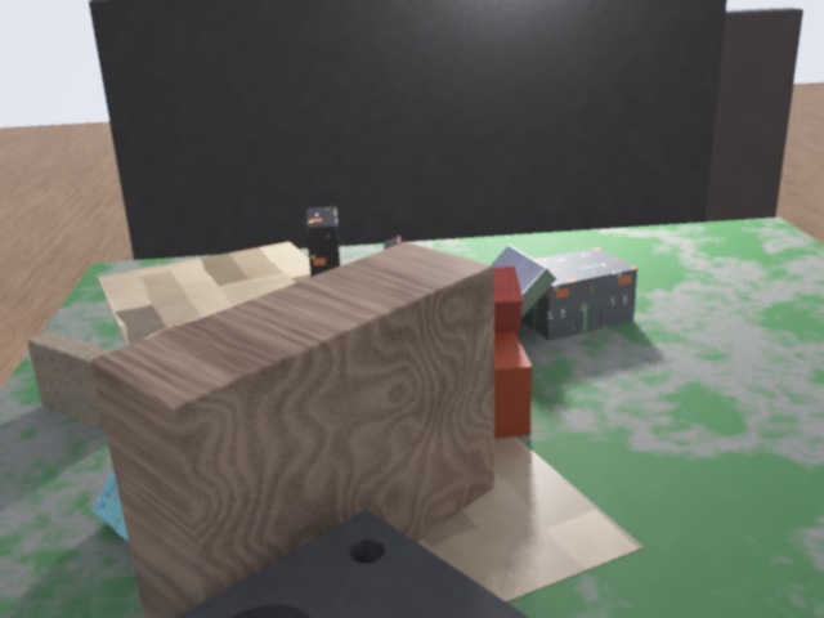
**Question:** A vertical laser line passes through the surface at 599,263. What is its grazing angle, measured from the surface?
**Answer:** roughly 90°

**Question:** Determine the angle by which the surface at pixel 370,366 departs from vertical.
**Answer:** roughly 0°

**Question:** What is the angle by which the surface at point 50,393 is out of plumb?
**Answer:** roughly 0°

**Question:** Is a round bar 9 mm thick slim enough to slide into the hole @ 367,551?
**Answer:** yes

